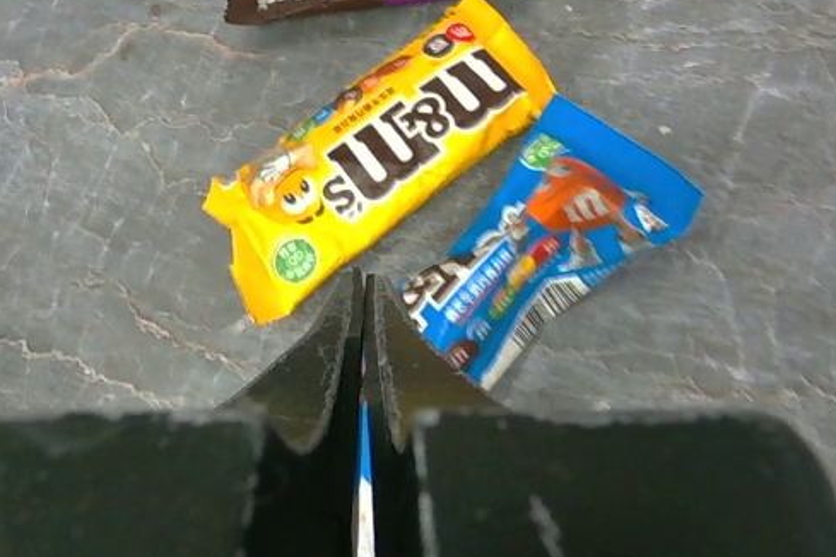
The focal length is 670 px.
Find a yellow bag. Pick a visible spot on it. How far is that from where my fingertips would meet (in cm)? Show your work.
Where the fingertips would meet: pixel (366, 291), depth ≈ 14.9 cm
Yellow bag: pixel (306, 205), depth ≈ 23.4 cm
Ahead = object depth − fingertip depth = 23.4 − 14.9 = 8.5 cm
Right of the fingertips ≈ -2.2 cm
Down from the fingertips ≈ -1.8 cm
Total distance = √(ahead² + right² + down²) = √(8.5² + (-2.2)² + (-1.8)²) = 9.0 cm
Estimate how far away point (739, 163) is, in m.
0.22
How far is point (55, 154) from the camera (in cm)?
30.9
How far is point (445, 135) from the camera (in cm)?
22.9
